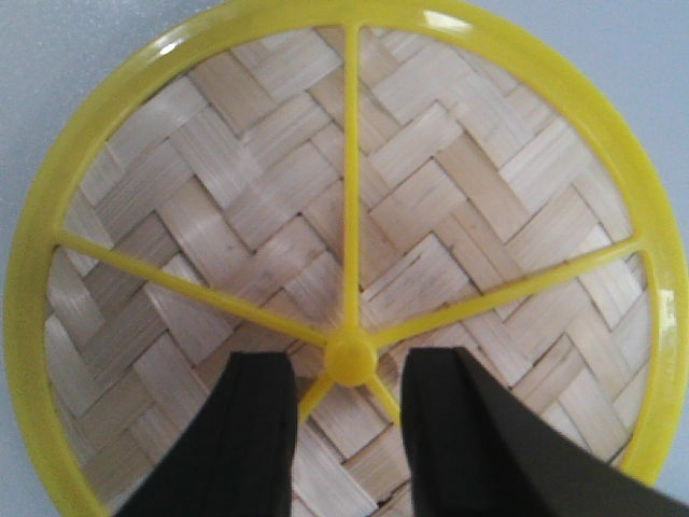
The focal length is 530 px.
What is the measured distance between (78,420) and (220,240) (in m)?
0.07

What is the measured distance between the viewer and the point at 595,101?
168 millimetres

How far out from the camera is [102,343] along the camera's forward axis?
160 mm

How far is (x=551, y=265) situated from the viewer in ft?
0.52

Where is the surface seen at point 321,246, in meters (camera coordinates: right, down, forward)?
(-0.006, 0.000, 0.150)

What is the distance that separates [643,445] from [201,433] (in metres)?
0.15

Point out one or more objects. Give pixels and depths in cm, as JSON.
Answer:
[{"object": "yellow knob", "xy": [351, 358], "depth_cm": 14.3}, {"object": "flat woven lid", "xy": [269, 236], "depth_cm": 15.2}]

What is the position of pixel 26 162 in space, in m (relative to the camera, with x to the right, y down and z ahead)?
(-0.109, -0.029, 0.185)

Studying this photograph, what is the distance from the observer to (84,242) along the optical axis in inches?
6.36

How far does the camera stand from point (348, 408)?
14.9cm

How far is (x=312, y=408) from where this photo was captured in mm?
149

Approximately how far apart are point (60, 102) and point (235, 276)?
0.10 m

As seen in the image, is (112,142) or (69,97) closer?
(112,142)

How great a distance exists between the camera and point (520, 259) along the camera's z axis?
15.6 centimetres

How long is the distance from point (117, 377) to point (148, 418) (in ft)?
0.05

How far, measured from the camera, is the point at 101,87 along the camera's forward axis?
6.47 inches

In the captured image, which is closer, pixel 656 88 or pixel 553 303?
pixel 553 303
